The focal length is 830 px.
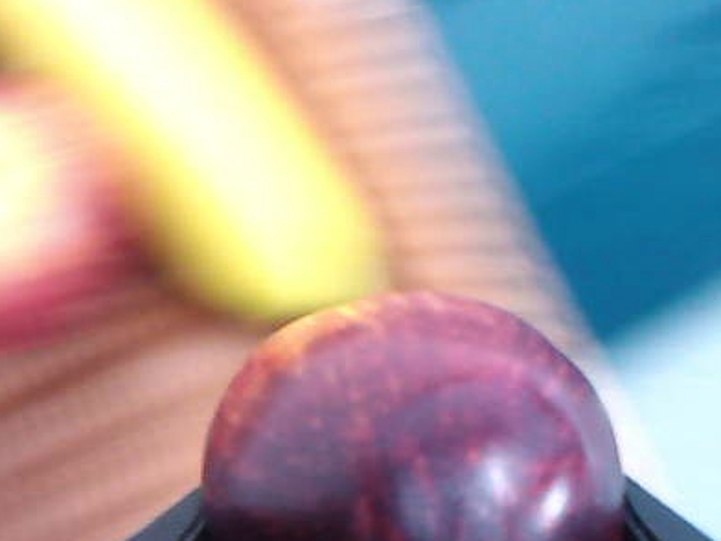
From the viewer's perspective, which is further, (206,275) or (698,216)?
(698,216)

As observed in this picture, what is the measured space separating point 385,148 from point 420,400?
0.152m

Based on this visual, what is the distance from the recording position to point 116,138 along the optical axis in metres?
0.239

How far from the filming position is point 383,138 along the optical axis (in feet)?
0.773

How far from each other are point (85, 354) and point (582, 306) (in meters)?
0.166

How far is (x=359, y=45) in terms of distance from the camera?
244 mm

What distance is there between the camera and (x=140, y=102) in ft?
0.795

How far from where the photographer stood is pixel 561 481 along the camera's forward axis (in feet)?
0.293

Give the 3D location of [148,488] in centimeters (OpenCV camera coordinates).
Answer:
(-6.4, 6.6, 25.7)

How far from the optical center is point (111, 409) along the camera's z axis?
26.2 centimetres

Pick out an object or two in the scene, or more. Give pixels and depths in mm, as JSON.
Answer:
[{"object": "plum", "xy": [414, 521], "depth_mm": 86}]

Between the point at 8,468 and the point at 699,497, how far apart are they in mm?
224

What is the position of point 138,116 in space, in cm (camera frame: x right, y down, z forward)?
(-6.2, -4.3, 24.1)

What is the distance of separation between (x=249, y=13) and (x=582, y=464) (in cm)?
21.5

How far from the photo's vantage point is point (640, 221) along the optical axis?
303 millimetres

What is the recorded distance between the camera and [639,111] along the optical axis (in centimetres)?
31.6

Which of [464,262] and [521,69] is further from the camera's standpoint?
[521,69]

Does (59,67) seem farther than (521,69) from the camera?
No
